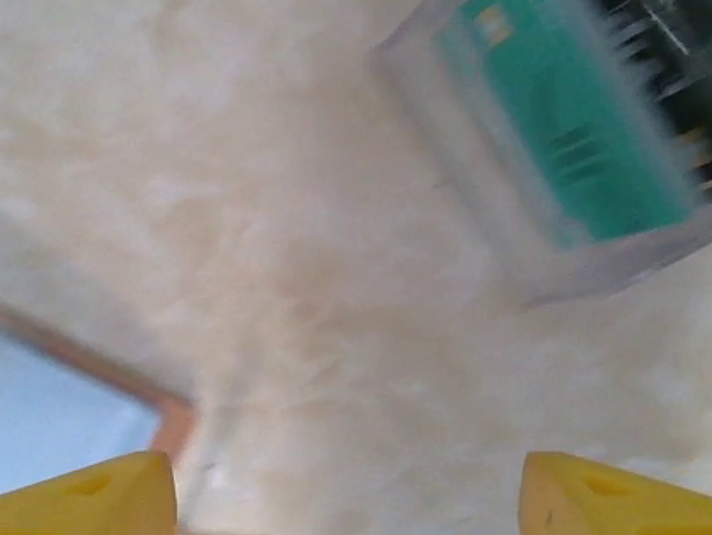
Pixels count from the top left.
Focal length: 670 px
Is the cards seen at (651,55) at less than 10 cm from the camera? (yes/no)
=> no
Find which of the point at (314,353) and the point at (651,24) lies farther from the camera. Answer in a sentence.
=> The point at (314,353), it's more distant.
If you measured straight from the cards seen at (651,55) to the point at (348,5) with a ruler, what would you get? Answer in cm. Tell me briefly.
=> Straight line: 10.2 cm.
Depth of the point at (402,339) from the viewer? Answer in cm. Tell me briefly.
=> 24.0 cm from the camera.
